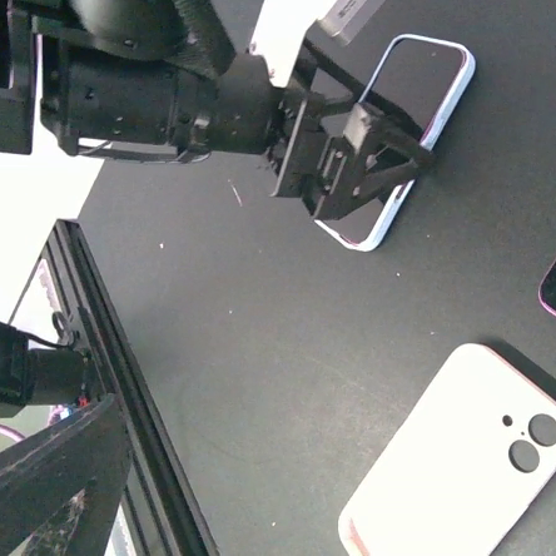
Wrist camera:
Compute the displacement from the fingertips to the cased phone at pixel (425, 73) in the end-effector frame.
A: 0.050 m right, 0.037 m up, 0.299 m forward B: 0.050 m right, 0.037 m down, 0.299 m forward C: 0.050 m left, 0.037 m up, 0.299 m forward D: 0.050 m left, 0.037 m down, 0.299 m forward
A
